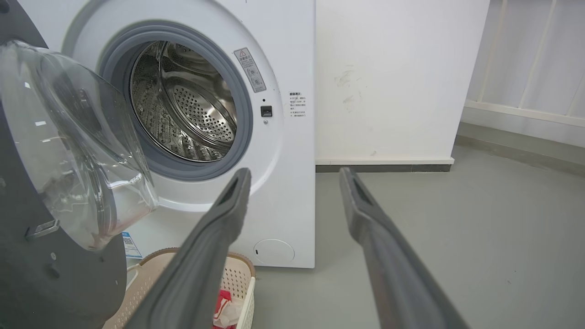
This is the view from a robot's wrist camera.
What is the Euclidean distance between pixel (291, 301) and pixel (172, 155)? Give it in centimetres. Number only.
49.5
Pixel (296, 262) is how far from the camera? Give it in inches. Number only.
24.9
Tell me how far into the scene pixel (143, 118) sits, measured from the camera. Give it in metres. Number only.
0.701
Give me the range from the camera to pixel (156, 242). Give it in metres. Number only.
0.644
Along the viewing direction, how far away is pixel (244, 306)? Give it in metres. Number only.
0.422
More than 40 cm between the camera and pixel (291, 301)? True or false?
True.
